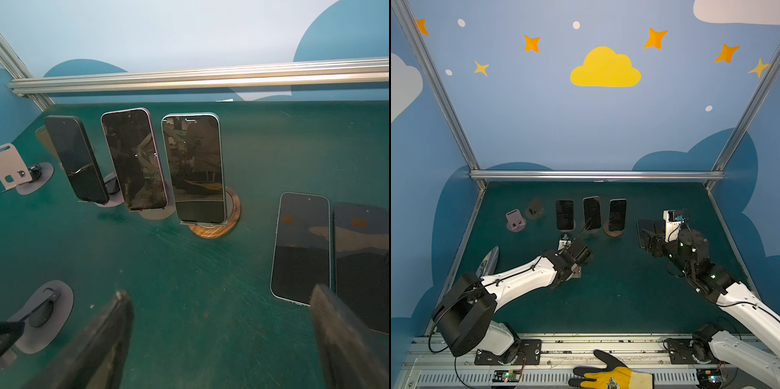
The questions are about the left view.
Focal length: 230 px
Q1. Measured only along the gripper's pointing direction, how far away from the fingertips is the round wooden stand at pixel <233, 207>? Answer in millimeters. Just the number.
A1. 245

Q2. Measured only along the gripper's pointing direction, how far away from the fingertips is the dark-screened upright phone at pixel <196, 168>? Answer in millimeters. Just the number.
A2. 199

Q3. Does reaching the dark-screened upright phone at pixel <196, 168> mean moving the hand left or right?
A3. left

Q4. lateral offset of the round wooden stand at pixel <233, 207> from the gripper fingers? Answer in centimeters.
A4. right 3.0

